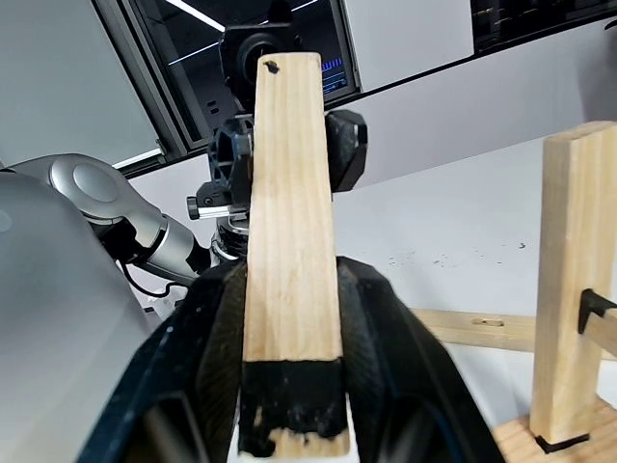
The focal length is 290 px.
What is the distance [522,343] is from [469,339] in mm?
47

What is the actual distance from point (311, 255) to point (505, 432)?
0.253m

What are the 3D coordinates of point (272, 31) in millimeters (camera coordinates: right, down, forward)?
(-14, -102, 138)

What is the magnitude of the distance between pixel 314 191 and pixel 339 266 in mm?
29

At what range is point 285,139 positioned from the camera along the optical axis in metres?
0.111

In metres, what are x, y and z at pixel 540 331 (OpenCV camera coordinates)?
(0.157, 0.055, 0.193)

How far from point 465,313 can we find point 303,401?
1.131ft

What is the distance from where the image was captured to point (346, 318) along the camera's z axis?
3.06 inches

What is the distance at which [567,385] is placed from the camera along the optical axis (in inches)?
7.62

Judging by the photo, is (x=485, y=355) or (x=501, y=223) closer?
(x=485, y=355)

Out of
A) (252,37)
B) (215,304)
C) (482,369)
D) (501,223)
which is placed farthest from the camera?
(501,223)

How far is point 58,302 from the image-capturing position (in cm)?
23.6

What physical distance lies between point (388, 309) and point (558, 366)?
201 mm

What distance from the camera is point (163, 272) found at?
41.0 cm

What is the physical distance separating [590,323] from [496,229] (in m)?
0.349

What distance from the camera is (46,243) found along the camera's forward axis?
0.246 m

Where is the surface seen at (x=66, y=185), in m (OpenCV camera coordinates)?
(-0.244, -0.065, 0.303)

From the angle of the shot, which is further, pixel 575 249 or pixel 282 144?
pixel 575 249

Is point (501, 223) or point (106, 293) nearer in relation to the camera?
point (106, 293)

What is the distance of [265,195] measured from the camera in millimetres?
101

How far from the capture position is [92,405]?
0.750 ft

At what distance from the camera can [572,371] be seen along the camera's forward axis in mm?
189

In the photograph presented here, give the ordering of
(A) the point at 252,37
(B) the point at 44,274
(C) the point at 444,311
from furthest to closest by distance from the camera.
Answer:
(C) the point at 444,311
(B) the point at 44,274
(A) the point at 252,37
